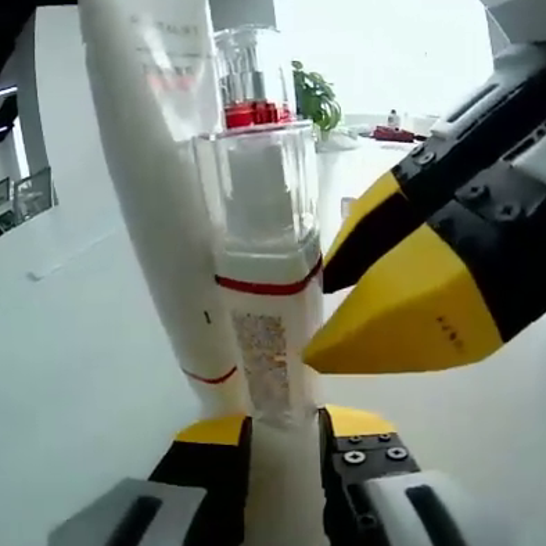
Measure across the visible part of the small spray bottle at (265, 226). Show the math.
True size: about 2.6 cm
Opposite edges: (216, 235), (317, 218)
Size in the image = sqrt((317 - 216)^2 + (235 - 218)^2) = 102 px
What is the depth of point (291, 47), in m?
1.939
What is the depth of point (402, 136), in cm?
118.1
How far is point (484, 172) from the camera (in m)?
0.047
